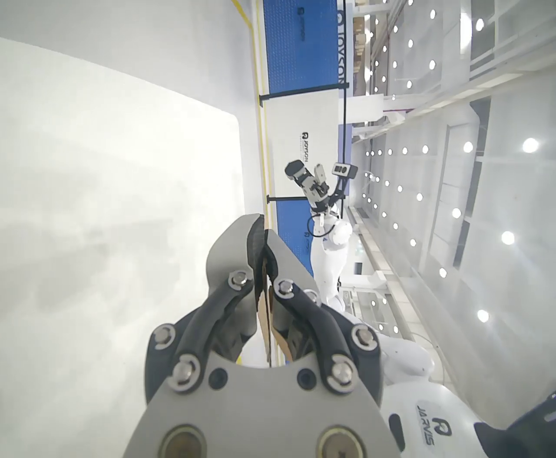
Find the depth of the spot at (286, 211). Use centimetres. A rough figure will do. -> About 341 centimetres.
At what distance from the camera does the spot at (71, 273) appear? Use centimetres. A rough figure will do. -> About 23 centimetres.
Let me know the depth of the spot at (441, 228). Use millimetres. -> About 4771 millimetres.
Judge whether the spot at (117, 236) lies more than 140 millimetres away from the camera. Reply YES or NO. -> YES.
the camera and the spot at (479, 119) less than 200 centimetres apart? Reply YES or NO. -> NO.
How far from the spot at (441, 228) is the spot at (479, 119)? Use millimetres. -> About 2405 millimetres.
